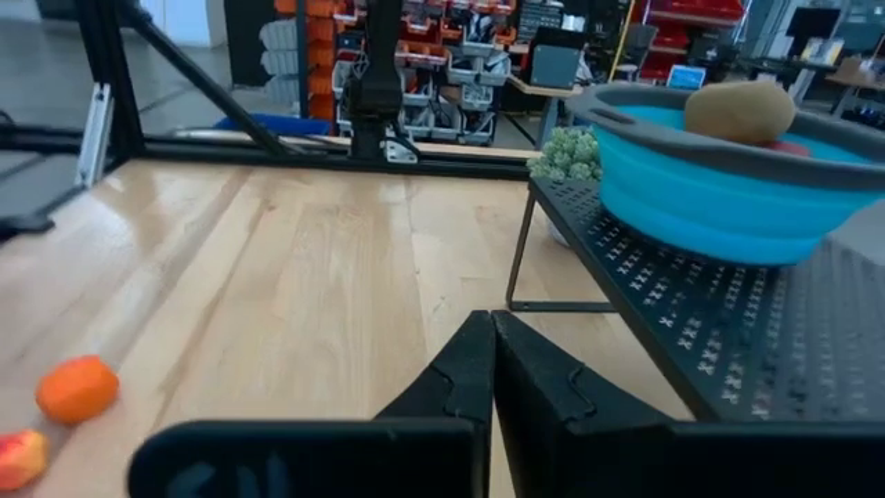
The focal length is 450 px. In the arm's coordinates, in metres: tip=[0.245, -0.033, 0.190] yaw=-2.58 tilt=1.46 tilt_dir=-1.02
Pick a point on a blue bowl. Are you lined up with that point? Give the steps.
Blue bowl: pixel (741, 202)
Spot straight below the gripper: below the image
Offset right in the image ≈ 0.148 m
Offset up in the image ≈ 0.135 m
Image right, in the arm's axes = (cos(yaw), sin(yaw)) = (cos(-2.58), sin(-2.58)) = (-0.846, -0.533)
Image up, in the arm's axes = (-sin(yaw), cos(yaw)) = (0.533, -0.846)
Move = offset right · image right + offset up · image up = 0.148 · (-0.846, -0.533) + 0.135 · (0.533, -0.846) = (-0.053, -0.193) m
Goal = tip + move = (0.245, -0.033) + (-0.053, -0.193) = (0.192, -0.226) m
Distance to move = √((-0.053)² + (-0.193)²) = 0.200 m
Lined up (within 0.02 m)? 0.200 ≥ 0.02, so no
